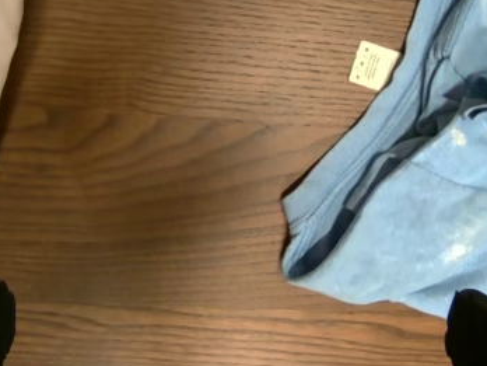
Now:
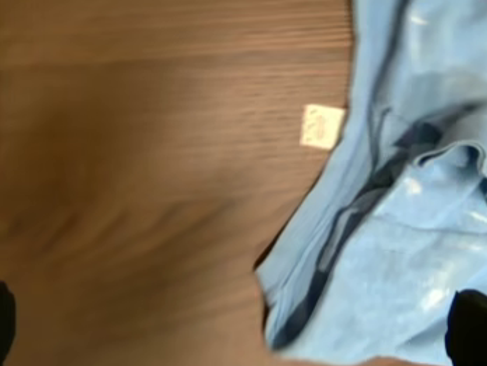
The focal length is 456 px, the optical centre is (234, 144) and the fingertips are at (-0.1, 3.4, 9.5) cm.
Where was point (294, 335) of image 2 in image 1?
[312, 267]
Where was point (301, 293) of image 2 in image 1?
[325, 228]
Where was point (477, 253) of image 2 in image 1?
out of view
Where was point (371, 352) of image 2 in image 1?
[383, 295]
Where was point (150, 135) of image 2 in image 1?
[199, 46]
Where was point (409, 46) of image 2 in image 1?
out of view
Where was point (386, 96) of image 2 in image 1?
[446, 44]
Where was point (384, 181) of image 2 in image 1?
[427, 130]
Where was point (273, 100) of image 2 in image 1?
[328, 31]
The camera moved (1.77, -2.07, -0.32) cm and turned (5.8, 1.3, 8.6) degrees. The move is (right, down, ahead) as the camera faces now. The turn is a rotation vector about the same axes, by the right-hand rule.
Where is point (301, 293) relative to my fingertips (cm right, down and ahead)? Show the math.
Match in image 1: (325, 228)
Lens distortion: small
Corrected for the turn = (325, 228) rotated by (-5.8, -1.3, -8.6) degrees = (331, 262)
Disparity in y = 262 - 293 = -31 px
Pixels from centre = 262 - 144 = 118 px
Depth = (focal length · move down - pixels from centre · move ahead) / disparity = (456 · (-2.07) - 118 · (-0.32)) / (-31) = (-943.92 - (-37.76)) / (-31) = -906.16 / (-31) = 29.2 cm
Right of the camera = (x - centre x) · depth / focal length = (301 - 234) · 29.2 / 456 = 4.3 cm
Down from the camera = (y - centre y) · depth / focal length = (293 - 144) · 29.2 / 456 = 9.5 cm
From the fingertips = (right, down, depth) - fingertips = (4.3, 9.5, 29.2) - (-0.1, 3.4, 9.5) = (4.4, 6.1, 19.7) cm
Between the fingers? no
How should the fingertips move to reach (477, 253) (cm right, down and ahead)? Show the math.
Match in image 1: out of view, so can't triangulate
Depth ≈ 27.5 cm
Right of the camera = (x - centre x) · depth / focal length = (477 - 234) · 27.5 / 456 = 14.7 cm
Down from the camera = (y - centre y) · depth / focal length = (253 - 144) · 27.5 / 456 = 6.6 cm
From the fingertips = (right, down, depth) - fingertips = (14.7, 6.6, 27.5) - (-0.1, 3.4, 9.5) = (14.8, 3.2, 18.0) cm
Between the fingers? no
